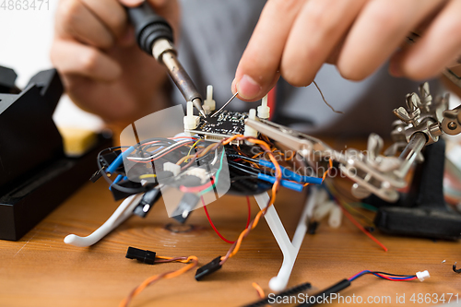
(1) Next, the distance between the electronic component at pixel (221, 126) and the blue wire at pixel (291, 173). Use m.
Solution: approx. 0.053 m
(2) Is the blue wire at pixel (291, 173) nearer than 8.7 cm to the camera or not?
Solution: no
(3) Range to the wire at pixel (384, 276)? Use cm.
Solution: approx. 18.6 cm
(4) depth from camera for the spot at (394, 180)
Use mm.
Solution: approx. 151 mm
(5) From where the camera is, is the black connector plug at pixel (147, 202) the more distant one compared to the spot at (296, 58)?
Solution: yes
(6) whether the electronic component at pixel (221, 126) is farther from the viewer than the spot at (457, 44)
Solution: yes
